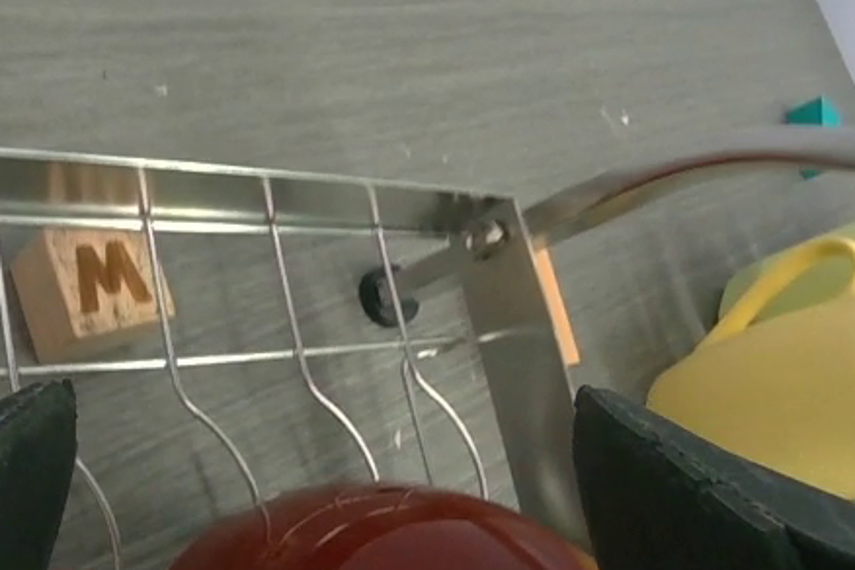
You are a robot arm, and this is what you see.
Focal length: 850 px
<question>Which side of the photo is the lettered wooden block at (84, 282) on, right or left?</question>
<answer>Left.</answer>
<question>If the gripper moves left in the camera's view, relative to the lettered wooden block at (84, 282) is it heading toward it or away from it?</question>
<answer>Toward it.</answer>
